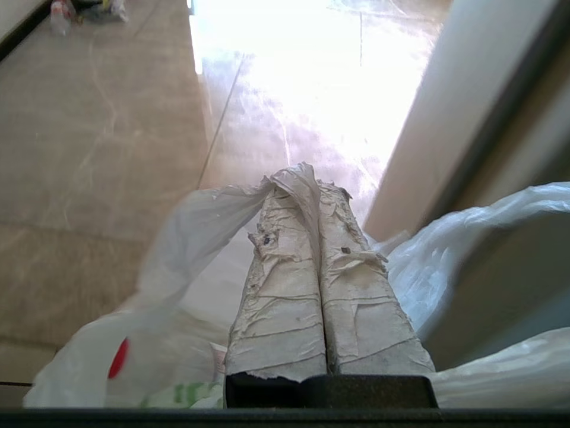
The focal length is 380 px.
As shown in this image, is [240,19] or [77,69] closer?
[77,69]

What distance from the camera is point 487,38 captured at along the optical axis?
11.99 inches

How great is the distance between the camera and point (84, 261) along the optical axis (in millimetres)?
812

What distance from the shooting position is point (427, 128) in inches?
16.40

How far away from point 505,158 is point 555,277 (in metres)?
0.106

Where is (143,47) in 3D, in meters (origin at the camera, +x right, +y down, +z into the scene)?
(-0.494, -0.580, 1.326)

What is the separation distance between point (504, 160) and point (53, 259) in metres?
0.853

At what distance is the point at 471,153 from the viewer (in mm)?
311

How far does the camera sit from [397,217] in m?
0.480

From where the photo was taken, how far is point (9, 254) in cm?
80.7

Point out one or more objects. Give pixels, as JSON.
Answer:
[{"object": "trash bag", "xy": [179, 280]}]

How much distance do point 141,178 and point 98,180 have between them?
0.342ft

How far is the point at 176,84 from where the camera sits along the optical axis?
3.971ft

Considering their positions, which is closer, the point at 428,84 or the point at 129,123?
the point at 428,84

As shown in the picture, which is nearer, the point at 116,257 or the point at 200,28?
the point at 116,257

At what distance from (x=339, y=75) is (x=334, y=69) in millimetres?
35

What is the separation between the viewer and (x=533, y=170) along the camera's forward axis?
24.5cm

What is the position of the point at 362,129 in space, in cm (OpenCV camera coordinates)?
(22.7, -24.9, 114.4)
